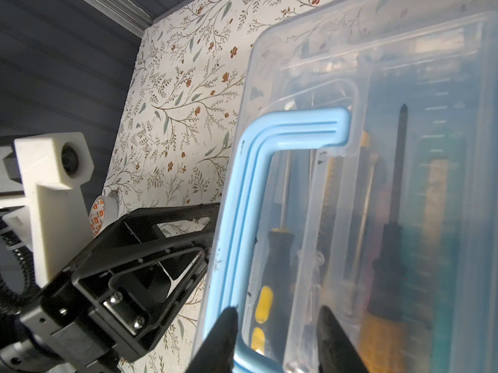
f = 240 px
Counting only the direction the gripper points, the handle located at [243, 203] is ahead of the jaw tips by 3.6 cm.
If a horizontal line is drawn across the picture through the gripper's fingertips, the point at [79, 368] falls below it.
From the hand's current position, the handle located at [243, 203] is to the left.
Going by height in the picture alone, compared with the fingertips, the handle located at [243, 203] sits higher.
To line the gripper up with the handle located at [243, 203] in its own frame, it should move 1.5 cm to the left and 2.8 cm up.
